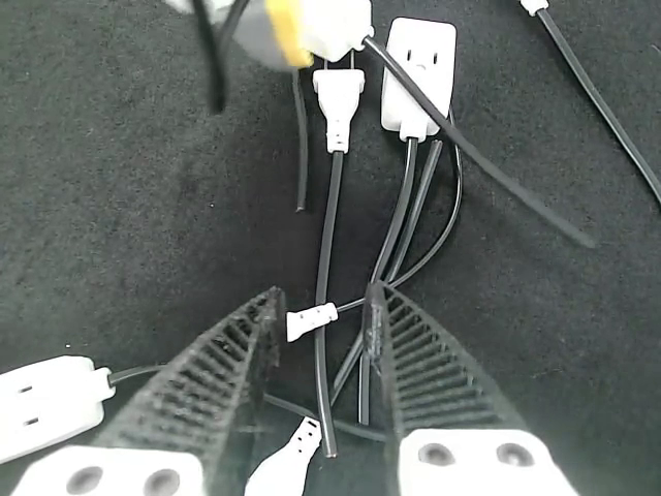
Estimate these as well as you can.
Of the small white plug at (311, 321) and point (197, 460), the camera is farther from the small white plug at (311, 321).
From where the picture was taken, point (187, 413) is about 3.4 inches away.
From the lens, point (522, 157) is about 8.7 inches away.
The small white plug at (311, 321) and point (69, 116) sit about 5.8 inches from each other.
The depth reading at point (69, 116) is 8.6 inches.
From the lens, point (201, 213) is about 8.2 inches away.
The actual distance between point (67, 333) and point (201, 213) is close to 2.9 inches.
